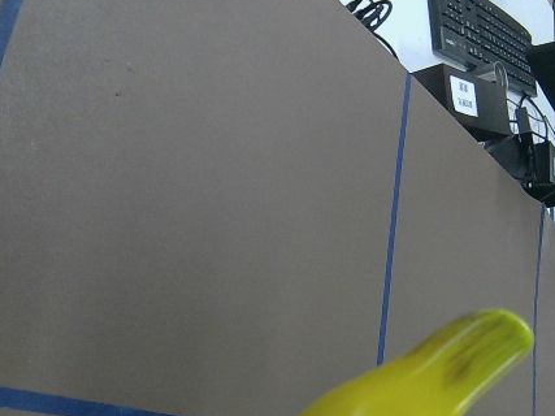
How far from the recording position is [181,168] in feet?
1.326

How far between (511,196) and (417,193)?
27.0cm

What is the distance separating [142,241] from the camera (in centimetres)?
37.2

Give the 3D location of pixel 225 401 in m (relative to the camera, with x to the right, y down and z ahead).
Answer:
(-0.035, 0.132, 0.406)

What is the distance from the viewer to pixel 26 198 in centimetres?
32.0

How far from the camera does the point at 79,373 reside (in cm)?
32.9

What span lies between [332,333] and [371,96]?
239 millimetres

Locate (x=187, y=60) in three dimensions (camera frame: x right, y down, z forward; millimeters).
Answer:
(-62, -102, 421)

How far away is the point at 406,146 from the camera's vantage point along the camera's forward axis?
64.1 centimetres

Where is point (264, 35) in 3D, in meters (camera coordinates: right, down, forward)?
(-0.010, -0.137, 0.488)

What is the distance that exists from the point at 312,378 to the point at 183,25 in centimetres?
28.4

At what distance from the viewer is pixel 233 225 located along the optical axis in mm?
434

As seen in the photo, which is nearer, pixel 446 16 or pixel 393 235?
pixel 393 235

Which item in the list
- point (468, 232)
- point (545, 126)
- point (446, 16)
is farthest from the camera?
point (545, 126)

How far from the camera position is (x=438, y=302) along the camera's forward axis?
65.1 cm

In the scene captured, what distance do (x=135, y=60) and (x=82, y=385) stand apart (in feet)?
0.661

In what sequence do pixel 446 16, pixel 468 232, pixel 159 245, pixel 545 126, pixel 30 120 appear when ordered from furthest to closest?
pixel 545 126 > pixel 446 16 > pixel 468 232 > pixel 159 245 > pixel 30 120

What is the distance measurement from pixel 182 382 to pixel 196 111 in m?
0.184

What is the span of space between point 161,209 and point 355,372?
0.797ft

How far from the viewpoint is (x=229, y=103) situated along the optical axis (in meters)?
0.447

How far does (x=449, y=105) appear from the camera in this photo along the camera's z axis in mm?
819

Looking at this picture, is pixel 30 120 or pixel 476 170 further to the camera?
pixel 476 170

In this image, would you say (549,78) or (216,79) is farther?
(549,78)
